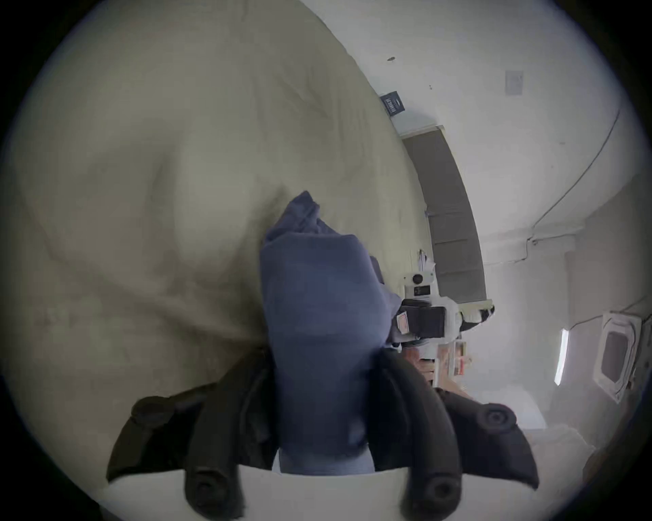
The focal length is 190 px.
The estimated depth of the spot at [487, 194] from the camera is 177.9 cm.
Of the two, the spot at [212, 199] and the spot at [423, 125], the one nearest the camera is the spot at [212, 199].
The depth of the spot at [459, 206] is 86.9 cm.
The z-distance from the camera to the spot at [430, 111] is 89.5 cm.
